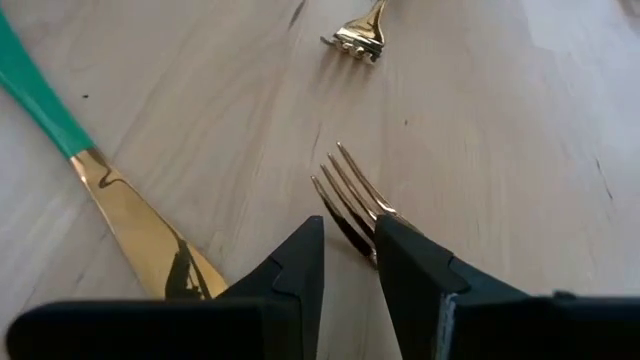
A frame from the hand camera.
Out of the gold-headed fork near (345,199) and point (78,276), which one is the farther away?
The gold-headed fork near (345,199)

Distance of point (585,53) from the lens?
About 210 mm

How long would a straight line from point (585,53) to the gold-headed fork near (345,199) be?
About 209 mm

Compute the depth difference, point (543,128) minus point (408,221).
About 43 mm

